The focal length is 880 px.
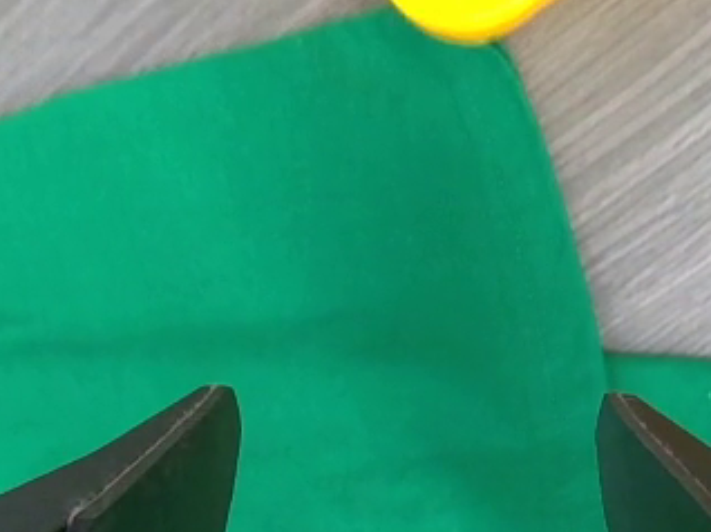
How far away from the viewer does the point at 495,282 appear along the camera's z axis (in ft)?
0.775

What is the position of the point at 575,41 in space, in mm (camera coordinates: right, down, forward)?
(58, -59, 228)

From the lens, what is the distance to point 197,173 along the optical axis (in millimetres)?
257

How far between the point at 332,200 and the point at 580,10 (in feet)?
0.273

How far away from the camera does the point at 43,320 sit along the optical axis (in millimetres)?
273

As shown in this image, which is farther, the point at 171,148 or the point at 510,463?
the point at 171,148

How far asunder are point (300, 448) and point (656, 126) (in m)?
0.133

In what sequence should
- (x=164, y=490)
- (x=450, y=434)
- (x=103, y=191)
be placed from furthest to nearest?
(x=103, y=191)
(x=450, y=434)
(x=164, y=490)

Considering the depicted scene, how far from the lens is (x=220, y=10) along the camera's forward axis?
0.254 metres

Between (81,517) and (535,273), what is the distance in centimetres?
16.4

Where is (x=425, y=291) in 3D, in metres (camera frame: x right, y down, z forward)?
(0.020, 0.007, 0.241)

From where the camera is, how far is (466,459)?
0.789 ft

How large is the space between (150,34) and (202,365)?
0.316 ft

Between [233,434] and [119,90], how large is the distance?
0.479 ft

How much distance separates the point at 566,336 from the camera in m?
0.231

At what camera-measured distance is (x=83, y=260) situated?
0.268 metres

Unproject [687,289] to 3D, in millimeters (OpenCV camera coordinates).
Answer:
(87, 6, 223)

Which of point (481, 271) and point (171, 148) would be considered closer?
point (481, 271)

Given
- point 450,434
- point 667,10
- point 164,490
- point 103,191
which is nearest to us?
point 164,490

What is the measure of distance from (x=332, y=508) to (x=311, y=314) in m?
0.057

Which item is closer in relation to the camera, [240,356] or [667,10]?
[667,10]

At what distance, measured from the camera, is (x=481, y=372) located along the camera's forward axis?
9.38 inches

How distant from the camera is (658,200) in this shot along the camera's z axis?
22.4 cm
